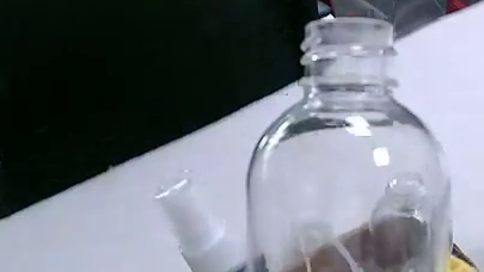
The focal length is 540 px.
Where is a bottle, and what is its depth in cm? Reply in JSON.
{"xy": [349, 224], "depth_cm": 9.6}
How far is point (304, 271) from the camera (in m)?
0.10
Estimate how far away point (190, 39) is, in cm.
60.6
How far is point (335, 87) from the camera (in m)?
0.10
